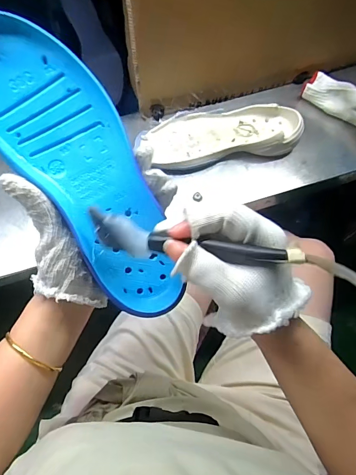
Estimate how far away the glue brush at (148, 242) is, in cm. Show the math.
Edge pixels: (89, 215), (306, 261)
Actual size parallel to the image plane ≈ 16.4 cm
Size in pixels = √((306 − 89)² + (261 − 215)²) = 222 px
Focal length ≈ 350 px
Distance = focal length × actual size / size in pixels = 350 × 16.4 / 222 = 25.9 cm
